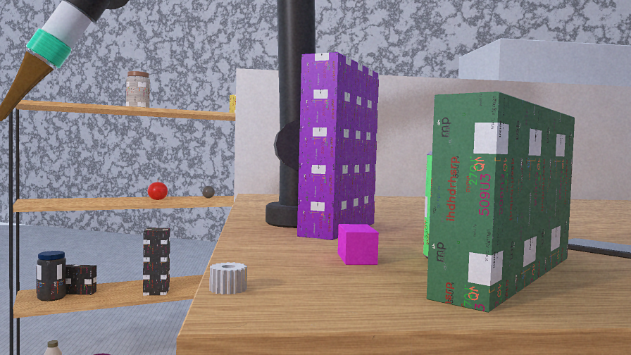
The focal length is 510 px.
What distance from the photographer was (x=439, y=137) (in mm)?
442

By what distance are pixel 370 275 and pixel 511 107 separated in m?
0.221

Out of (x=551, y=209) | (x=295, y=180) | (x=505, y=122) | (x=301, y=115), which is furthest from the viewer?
(x=295, y=180)

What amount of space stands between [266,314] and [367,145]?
20.29 inches

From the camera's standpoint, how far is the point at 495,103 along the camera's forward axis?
1.351 ft

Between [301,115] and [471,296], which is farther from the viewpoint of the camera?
[301,115]

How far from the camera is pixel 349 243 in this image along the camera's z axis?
0.583 meters

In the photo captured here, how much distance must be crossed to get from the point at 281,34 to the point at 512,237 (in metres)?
0.558

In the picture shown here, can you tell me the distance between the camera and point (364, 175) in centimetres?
86.5

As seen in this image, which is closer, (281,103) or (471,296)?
(471,296)

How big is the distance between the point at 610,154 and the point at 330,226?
128.3cm

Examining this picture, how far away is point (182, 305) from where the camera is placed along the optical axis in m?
2.471

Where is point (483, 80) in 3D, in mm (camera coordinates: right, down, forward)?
(517, -298, 1560)

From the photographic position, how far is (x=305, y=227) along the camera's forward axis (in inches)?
29.94

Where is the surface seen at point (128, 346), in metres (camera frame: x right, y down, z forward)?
(-0.719, 0.648, 1.947)

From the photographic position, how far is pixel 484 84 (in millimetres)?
1561

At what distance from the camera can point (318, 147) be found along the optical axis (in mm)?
748

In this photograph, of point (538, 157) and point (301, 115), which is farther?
point (301, 115)

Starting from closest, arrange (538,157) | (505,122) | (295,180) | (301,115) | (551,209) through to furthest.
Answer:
(505,122) → (538,157) → (551,209) → (301,115) → (295,180)

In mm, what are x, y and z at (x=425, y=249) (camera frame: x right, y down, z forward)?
(136, 90, 629)

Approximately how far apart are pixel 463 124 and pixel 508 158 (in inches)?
2.03

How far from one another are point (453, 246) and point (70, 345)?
1.927m

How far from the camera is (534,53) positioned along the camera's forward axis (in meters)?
2.194
